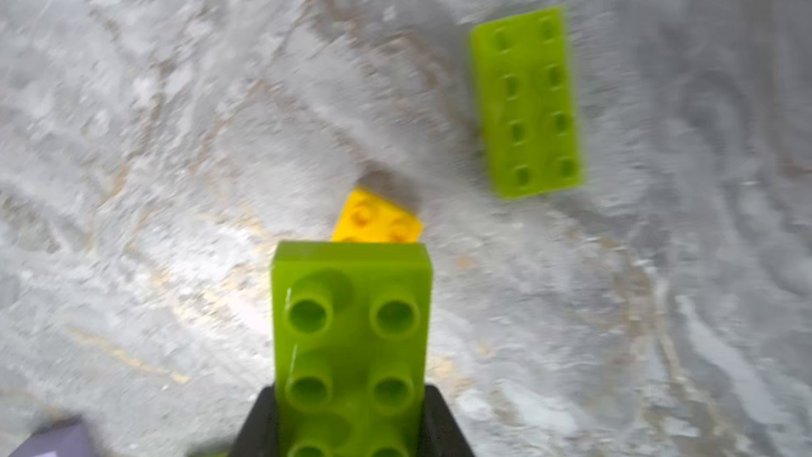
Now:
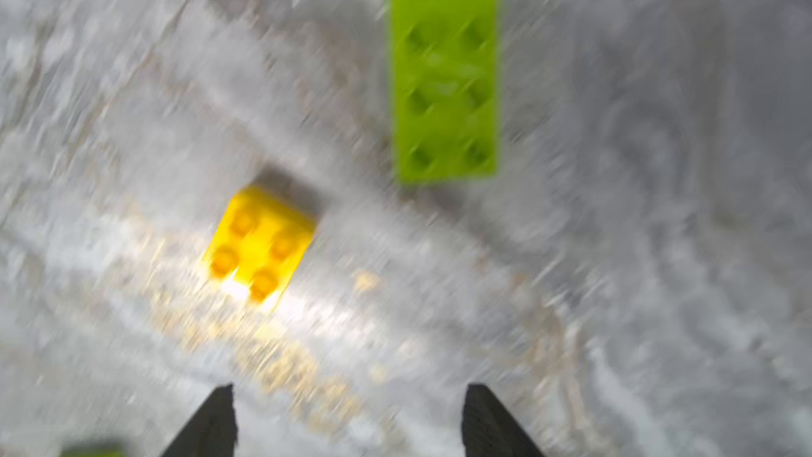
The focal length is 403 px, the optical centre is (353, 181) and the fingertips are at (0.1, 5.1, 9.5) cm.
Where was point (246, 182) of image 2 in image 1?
[351, 182]
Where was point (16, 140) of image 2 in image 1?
[142, 166]
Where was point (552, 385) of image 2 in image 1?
[647, 343]
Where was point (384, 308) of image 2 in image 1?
[484, 285]
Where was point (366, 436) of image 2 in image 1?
[476, 410]
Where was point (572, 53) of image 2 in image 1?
[636, 38]
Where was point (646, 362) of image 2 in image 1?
[734, 312]
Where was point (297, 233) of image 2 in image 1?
[408, 223]
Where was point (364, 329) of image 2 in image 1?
[467, 307]
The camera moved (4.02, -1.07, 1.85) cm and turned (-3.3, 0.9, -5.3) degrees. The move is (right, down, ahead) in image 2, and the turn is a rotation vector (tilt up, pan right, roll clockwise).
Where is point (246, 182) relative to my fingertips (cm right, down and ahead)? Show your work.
In image 1: (351, 182)
Lens distortion: small
With the camera's turn undone = (351, 182) rotated by (3.3, -0.9, 5.3) degrees = (346, 158)
Shift in x = 346 - 246 = 100 px
Pixels from centre = 346 - 353 = -7 px
Depth = (focal length × move right - pixels from centre × move ahead) / shift = (403 × 4.02 - (-7) × 1.85) / 100 = (1620.06 - (-12.95)) / 100 = 1633.01 / 100 = 16.3 cm
Right of the camera = (x - centre x) × depth / focal length = (246 - 353) × 16.3 / 403 = -4.3 cm
Down from the camera = (y - centre y) × depth / focal length = (182 - 181) × 16.3 / 403 = 0.0 cm
Offset = (right, down, depth) - fingertips = (-4.3, 0.0, 16.3) - (0.1, 5.1, 9.5) = (-4.4, -5.1, 6.8) cm
Would the fingertips close on that exact spot? no
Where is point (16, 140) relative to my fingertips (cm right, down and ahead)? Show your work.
In image 1: (142, 166)
Lens distortion: small
With the camera's turn undone = (142, 166) rotated by (3.3, -0.9, 5.3) degrees = (136, 122)
Shift in x = 136 - 16 = 120 px
Pixels from centre = 136 - 353 = -217 px
Depth = (focal length × move right - pixels from centre × move ahead) / shift = (403 × 4.02 - (-217) × 1.85) / 120 = (1620.06 - (-401.45)) / 120 = 2021.51 / 120 = 16.8 cm
Right of the camera = (x - centre x) × depth / focal length = (16 - 353) × 16.8 / 403 = -14.0 cm
Down from the camera = (y - centre y) × depth / focal length = (140 - 181) × 16.8 / 403 = -1.7 cm
Offset = (right, down, depth) - fingertips = (-14.0, -1.7, 16.8) - (0.1, 5.1, 9.5) = (-14.1, -6.8, 7.3) cm
Would the fingertips close on that exact spot? no
